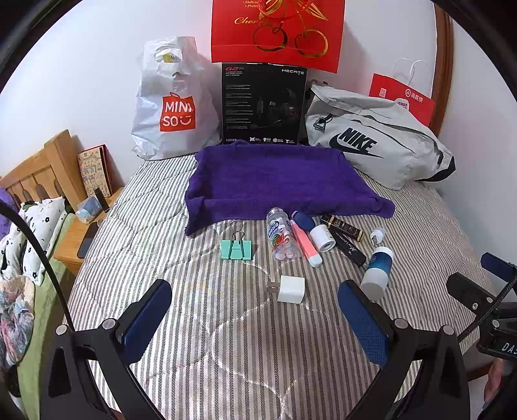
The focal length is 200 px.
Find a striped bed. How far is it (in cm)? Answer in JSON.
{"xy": [226, 355], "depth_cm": 17.9}
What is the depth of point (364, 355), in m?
0.172
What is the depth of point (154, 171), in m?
0.430
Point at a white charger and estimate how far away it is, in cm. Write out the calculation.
Position in the image: (290, 289)
Edge pixels: (284, 302), (287, 275)
Apparent size = √((287 − 284)² + (302 − 275)²) = 27 px
Actual size ≈ 3.1 cm
Depth = focal length × actual size / apparent size = 200 × 3.1 / 27 = 23.0 cm
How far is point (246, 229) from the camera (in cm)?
30.9
